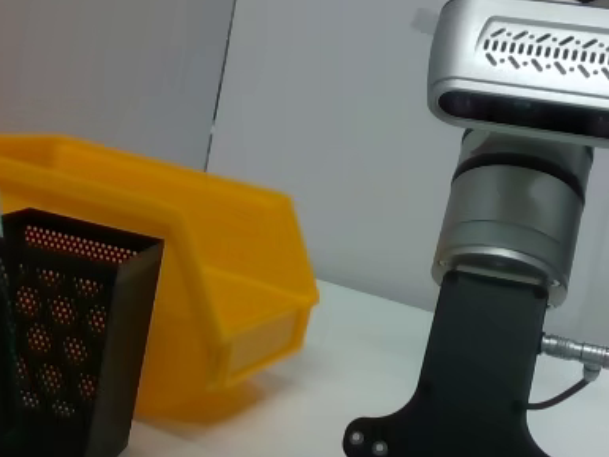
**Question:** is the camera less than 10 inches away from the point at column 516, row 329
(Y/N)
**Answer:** N.

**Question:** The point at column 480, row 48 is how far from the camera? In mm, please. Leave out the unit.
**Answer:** 340

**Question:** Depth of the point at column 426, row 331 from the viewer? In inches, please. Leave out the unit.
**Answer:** 33.4

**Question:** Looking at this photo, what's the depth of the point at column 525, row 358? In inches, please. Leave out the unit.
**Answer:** 13.9

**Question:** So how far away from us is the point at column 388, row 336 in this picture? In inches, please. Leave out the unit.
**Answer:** 32.0

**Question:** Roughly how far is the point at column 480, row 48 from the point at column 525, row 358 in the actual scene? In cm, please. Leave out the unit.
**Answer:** 11.3

